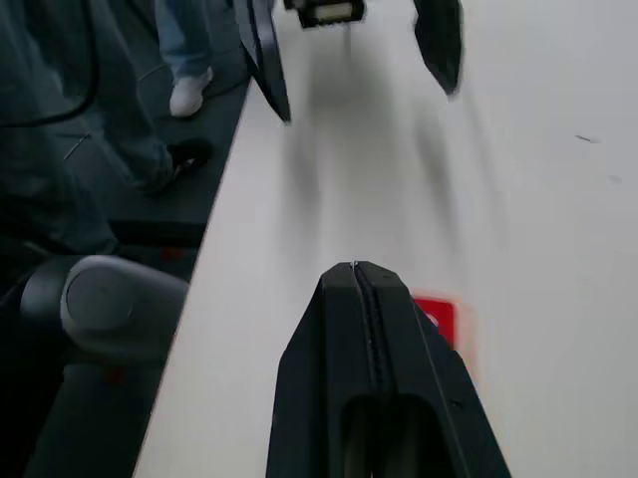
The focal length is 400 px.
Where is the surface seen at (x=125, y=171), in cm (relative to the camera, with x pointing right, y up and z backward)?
(-46.9, 16.9, -97.2)

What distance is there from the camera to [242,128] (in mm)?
270

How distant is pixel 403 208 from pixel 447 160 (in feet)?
0.16

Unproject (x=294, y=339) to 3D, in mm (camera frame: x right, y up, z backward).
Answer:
(-3, -17, -69)

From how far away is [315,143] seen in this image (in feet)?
0.85

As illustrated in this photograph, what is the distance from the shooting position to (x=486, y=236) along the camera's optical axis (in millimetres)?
220

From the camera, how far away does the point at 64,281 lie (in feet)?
1.11

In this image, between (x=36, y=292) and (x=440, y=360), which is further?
(x=36, y=292)

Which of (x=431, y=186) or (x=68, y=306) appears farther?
(x=68, y=306)

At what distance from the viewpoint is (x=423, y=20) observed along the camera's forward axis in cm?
18.8

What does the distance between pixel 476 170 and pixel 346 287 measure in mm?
200

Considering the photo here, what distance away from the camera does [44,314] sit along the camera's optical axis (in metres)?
0.33

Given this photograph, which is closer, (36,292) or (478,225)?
(478,225)

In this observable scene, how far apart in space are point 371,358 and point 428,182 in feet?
0.64

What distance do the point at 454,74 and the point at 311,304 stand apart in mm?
152

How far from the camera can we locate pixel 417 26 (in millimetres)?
195

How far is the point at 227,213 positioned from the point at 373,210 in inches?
3.40

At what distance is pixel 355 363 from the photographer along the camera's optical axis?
60mm

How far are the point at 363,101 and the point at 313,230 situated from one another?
0.373ft

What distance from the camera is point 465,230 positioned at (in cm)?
22.3

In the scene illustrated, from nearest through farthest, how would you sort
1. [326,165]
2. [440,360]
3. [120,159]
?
[440,360] → [326,165] → [120,159]

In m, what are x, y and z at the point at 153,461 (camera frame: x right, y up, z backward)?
(-0.070, -0.097, -0.169)

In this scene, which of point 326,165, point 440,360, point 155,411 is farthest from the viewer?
point 326,165
